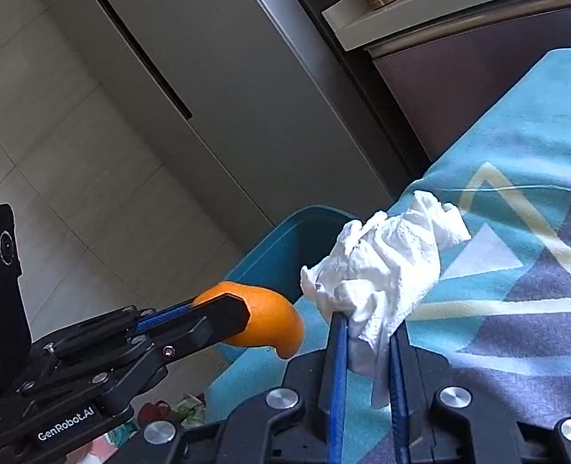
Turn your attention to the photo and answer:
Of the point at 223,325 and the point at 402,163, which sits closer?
the point at 223,325

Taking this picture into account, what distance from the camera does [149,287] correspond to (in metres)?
1.442

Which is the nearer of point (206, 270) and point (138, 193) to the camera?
point (138, 193)

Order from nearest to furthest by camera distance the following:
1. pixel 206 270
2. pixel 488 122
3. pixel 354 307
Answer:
pixel 354 307, pixel 488 122, pixel 206 270

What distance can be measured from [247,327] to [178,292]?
1.402m

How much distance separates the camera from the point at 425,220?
4.92 inches

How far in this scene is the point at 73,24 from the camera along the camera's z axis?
1.044 meters

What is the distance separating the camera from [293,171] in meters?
0.896

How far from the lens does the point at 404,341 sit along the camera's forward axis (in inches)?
3.83

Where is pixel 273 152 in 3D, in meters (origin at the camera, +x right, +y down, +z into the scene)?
(-0.030, -0.179, 0.888)

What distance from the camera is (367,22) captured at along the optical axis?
1.891ft

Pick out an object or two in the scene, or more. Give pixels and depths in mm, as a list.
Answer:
- crumpled white tissue [380, 270]: 116 mm

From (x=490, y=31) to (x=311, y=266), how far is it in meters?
0.422

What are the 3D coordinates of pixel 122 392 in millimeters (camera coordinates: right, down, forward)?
(-64, 59, 132)

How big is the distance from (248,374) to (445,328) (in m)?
0.141

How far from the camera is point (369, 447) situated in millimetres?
165

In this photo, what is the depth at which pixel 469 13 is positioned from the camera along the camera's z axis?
454 millimetres

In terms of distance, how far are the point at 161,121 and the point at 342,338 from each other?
46.59 inches
